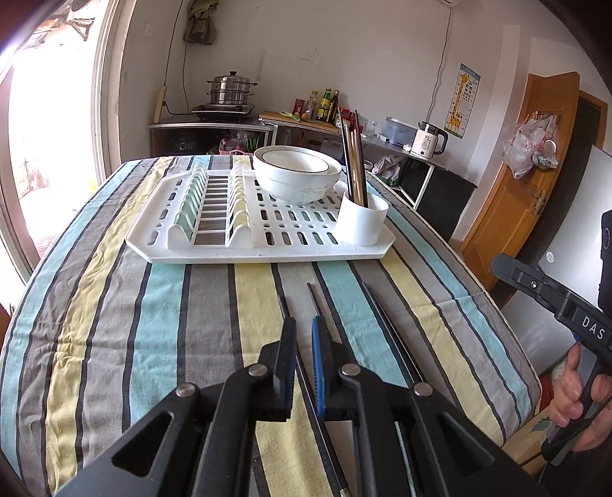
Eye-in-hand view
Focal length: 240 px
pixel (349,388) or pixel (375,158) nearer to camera pixel (349,388)
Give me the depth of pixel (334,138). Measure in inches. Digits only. 56.7
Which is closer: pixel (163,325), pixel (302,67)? pixel (163,325)
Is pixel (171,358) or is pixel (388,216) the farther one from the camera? pixel (388,216)
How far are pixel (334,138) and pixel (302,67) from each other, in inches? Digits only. 22.6
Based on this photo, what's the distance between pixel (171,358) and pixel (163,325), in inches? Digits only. 1.4
